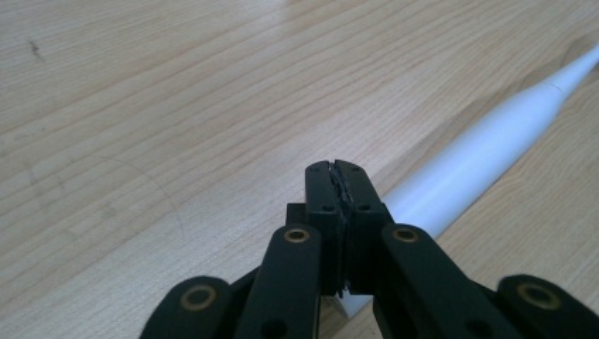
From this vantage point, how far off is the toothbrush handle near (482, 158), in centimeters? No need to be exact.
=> about 14 centimeters
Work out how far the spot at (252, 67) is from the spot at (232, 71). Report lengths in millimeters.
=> about 11 millimeters
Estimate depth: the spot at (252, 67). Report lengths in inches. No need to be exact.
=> about 6 inches
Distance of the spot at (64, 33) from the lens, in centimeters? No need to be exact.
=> about 16 centimeters
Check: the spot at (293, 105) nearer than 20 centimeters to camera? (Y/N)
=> Y
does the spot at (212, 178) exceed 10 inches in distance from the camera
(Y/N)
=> N
